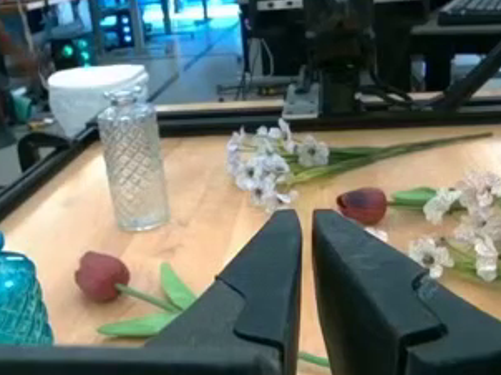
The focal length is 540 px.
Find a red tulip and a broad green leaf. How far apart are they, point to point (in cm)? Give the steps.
Red tulip: at (102, 274), depth ≈ 40.8 cm
Broad green leaf: at (178, 292), depth ≈ 39.5 cm
Offset across the image ≈ 6.1 cm
Depth offset = 40.8 - 39.5 = 1.3 cm
Total distance = √(offset across the image² + depth offset²) = √(6.1² + 1.3²) = 6.2 cm
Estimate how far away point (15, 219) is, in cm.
55.3
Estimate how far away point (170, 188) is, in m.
0.601
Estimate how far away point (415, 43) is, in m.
1.205
